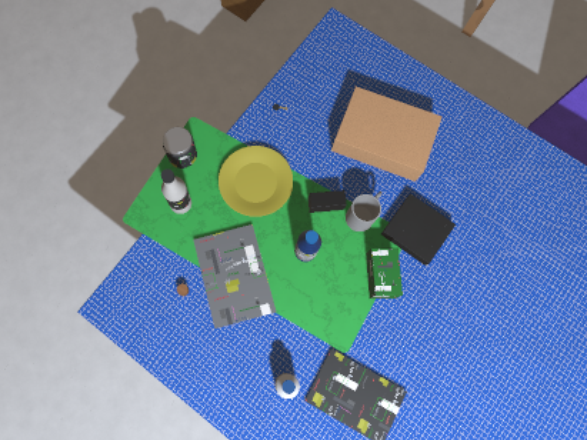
Query: Camera-to-book at (234, 276) range? Write numbers in words.
Result: One hundred thirty-nine centimetres.
Query: distance camera the spot at pixel (317, 355)
Write numbers in words.
Result: One hundred thirty-seven centimetres.
Query: In terms of distance from the camera, does the spot at pixel (563, 75) exceed the bottle at (174, 192)?
Result: Yes.
Query: Estimate the distance that separates the box at (383, 273) and the spot at pixel (363, 225). Write numbers in words.
Result: Thirteen centimetres.
Query: For this image, determine the depth of the box at (383, 273). Write numbers in words.
Result: One hundred thirty-six centimetres.
Query: How far away does the spot at pixel (352, 410) sit from the point where this was shot? Write numbers in words.
Result: One hundred thirty-three centimetres.
